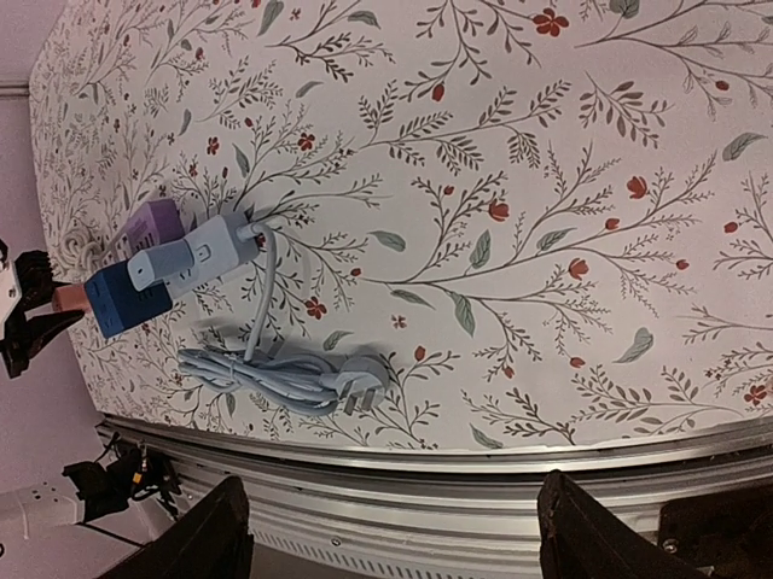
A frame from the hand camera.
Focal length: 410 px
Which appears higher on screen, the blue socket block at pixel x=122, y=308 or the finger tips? the blue socket block at pixel x=122, y=308
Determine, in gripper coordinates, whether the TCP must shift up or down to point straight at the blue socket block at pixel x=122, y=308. down
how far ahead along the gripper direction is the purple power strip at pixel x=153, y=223 10.7 inches
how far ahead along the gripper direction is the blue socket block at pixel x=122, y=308 8.3 inches
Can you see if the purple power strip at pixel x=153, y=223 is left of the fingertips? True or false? true
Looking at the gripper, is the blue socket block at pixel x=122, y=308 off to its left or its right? left
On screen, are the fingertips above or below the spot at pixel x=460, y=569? above
